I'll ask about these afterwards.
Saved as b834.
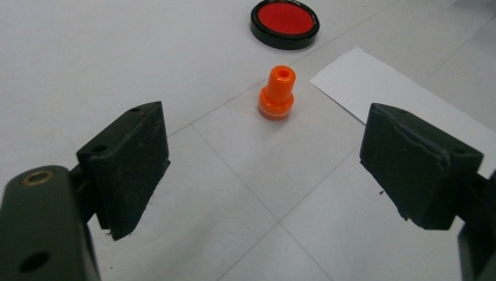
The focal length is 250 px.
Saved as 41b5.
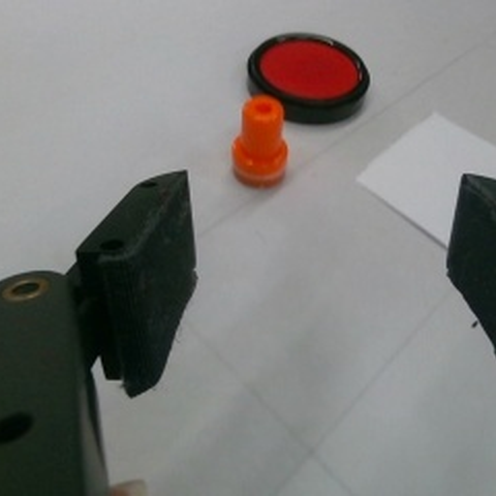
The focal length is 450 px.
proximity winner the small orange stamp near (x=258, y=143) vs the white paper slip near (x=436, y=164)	The small orange stamp
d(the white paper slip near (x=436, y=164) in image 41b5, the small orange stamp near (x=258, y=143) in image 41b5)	97 millimeters
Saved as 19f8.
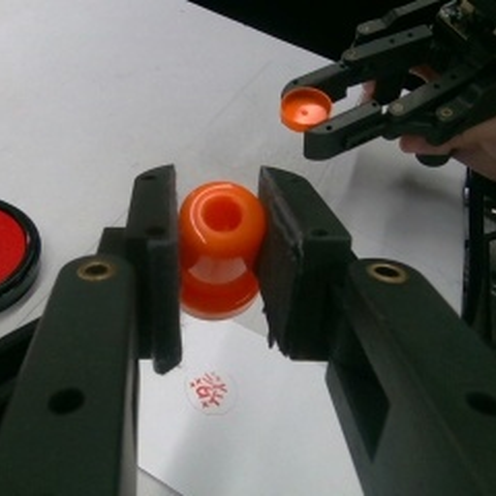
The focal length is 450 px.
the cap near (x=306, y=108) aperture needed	28 millimeters
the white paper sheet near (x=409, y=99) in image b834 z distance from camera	218 millimeters
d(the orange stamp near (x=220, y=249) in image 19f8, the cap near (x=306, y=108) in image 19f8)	165 millimeters
